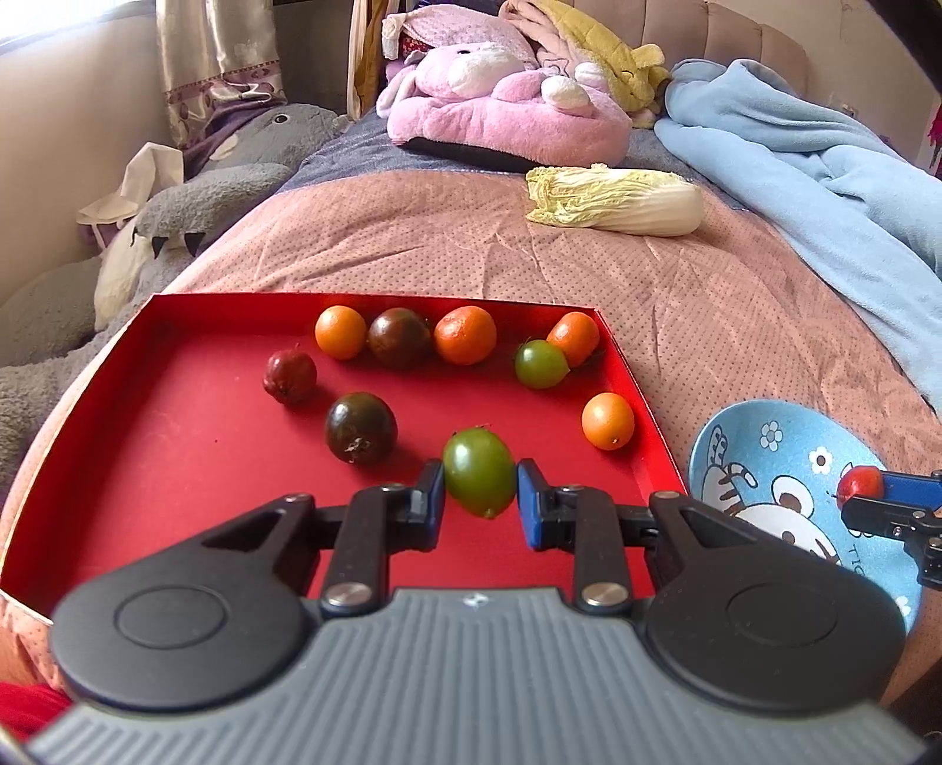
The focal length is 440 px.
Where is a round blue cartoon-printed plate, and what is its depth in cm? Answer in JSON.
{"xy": [770, 463], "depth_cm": 25.1}
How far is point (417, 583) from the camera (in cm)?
17.6
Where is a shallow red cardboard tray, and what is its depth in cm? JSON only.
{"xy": [175, 442], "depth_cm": 20.6}
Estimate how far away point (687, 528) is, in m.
0.076
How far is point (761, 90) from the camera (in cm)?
57.1
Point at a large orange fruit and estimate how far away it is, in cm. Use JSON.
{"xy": [465, 336], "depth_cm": 26.9}
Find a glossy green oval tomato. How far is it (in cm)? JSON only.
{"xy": [478, 463], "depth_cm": 13.6}
